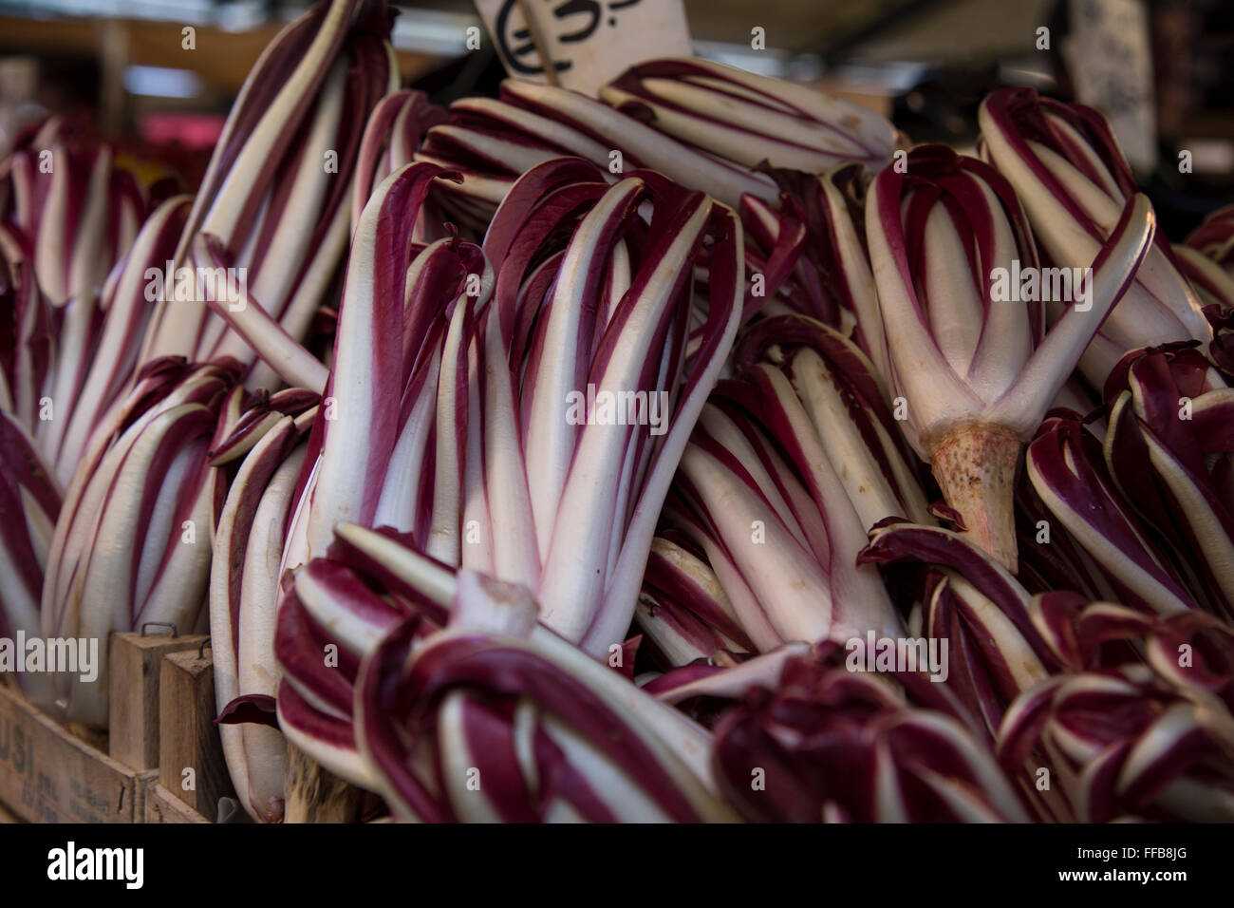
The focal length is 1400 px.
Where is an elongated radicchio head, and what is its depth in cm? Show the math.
Position in the image: (473, 699)
Endpoints: (280, 614), (728, 810)
Size in the image = √((728 − 280)² + (810 − 614)²) = 489 px
Real size ≈ 17.0 cm
Depth = focal length × real size ÷ size in the image = 1400 × 17.0 ÷ 489 = 48.7 cm
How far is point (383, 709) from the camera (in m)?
0.48
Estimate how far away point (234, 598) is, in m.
0.64
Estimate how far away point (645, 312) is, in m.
0.62
